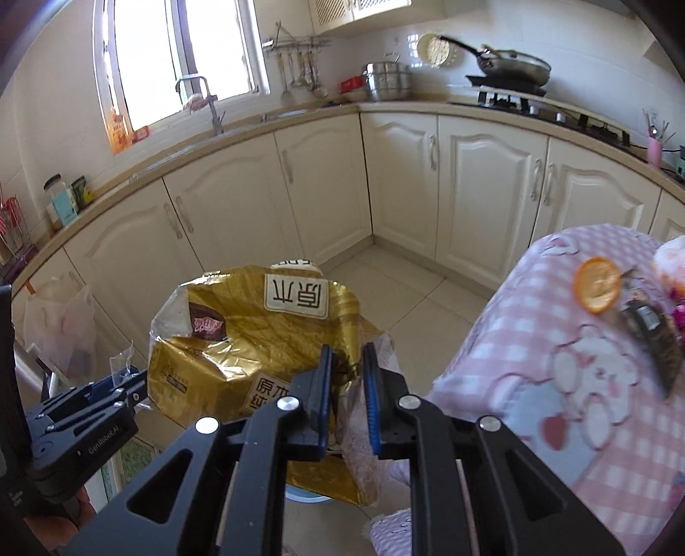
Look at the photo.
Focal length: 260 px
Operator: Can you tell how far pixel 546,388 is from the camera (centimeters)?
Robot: That's 10.5 centimeters.
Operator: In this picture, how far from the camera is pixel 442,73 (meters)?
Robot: Estimated at 1.039 meters.
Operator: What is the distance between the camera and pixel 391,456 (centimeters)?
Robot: Somewhere near 6.4 centimeters.
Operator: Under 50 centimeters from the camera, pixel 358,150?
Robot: no
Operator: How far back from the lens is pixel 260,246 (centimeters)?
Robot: Approximately 102.2 centimeters.
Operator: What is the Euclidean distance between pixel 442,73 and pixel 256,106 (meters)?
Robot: 1.067 meters
